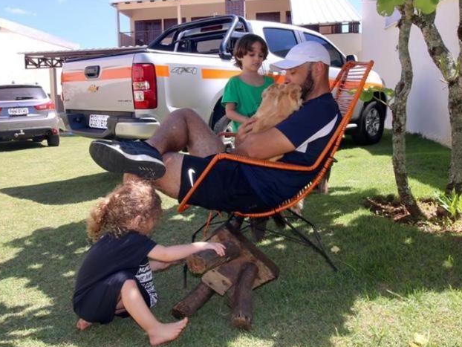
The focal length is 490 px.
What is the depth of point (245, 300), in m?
2.559
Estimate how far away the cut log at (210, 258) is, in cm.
278.5
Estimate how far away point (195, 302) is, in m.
2.578
